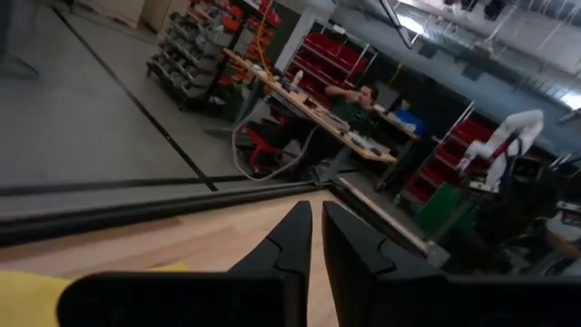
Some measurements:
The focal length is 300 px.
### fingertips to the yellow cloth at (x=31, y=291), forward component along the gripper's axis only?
2.9 inches

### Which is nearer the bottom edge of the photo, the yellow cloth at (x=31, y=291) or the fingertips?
the yellow cloth at (x=31, y=291)

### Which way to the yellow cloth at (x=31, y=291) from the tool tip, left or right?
left

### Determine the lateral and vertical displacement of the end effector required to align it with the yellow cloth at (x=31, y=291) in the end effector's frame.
8.1 inches left; 4.1 inches down

